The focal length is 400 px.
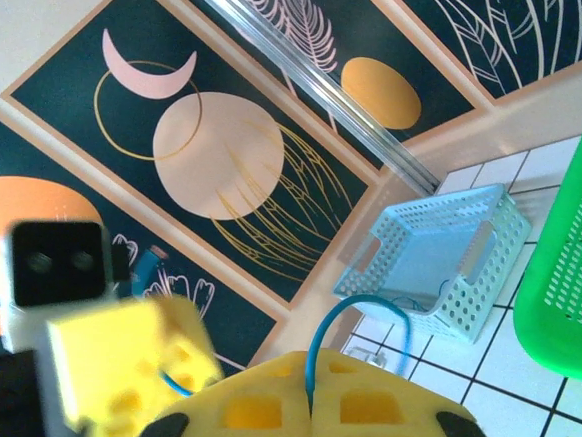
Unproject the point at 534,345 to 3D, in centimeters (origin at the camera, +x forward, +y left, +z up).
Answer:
(30.7, -19.5, -10.2)

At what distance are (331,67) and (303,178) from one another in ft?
0.748

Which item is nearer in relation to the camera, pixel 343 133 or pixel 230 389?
pixel 230 389

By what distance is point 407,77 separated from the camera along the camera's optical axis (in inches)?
27.22

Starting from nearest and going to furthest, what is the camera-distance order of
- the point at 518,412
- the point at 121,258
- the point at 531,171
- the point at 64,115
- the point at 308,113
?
1. the point at 121,258
2. the point at 518,412
3. the point at 531,171
4. the point at 64,115
5. the point at 308,113

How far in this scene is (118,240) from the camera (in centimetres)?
70.0

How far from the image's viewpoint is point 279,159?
810 millimetres

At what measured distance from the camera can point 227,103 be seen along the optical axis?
2.576ft

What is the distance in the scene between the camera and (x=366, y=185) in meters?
0.866

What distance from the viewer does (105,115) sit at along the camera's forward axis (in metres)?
0.711

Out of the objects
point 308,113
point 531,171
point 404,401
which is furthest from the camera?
point 308,113

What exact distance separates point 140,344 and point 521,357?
0.437 metres

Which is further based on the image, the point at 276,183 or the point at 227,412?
the point at 276,183

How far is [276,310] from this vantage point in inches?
30.68

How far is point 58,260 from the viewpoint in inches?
7.41

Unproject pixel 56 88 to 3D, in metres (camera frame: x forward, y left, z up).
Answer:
(0.688, 0.404, 0.224)

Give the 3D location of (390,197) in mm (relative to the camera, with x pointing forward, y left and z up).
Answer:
(882, -223, 47)

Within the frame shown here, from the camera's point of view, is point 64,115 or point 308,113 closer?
point 64,115

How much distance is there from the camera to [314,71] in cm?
81.7

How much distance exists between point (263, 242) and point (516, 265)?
0.446 metres

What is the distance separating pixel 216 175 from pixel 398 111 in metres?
0.379

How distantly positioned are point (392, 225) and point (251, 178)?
11.54 inches

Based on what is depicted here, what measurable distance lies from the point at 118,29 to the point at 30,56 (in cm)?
15.3
